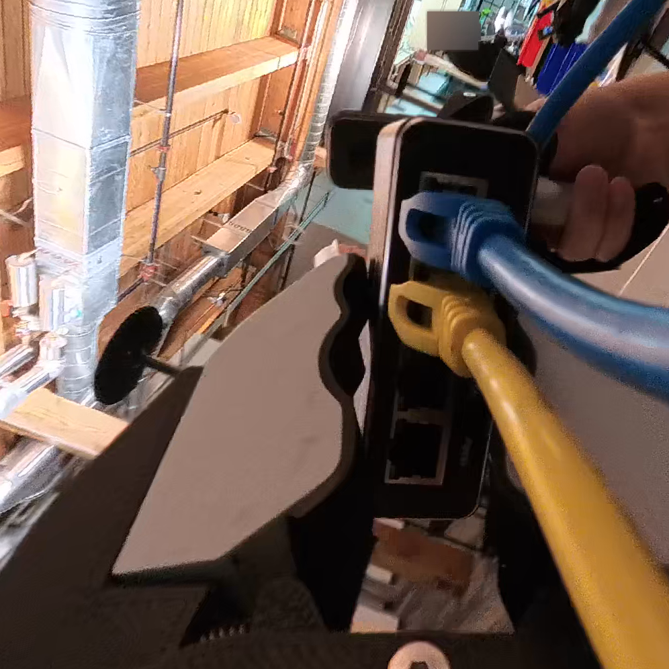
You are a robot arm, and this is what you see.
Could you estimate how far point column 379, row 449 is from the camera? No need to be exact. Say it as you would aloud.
Five inches.
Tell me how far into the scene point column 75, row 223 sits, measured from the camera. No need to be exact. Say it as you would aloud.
One hundred eighteen inches.
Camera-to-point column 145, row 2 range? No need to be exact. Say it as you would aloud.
One hundred fifty-seven inches.
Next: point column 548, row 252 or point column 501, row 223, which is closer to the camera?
Point column 501, row 223.
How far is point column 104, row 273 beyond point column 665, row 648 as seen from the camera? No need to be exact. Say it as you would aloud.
One hundred thirty-one inches.
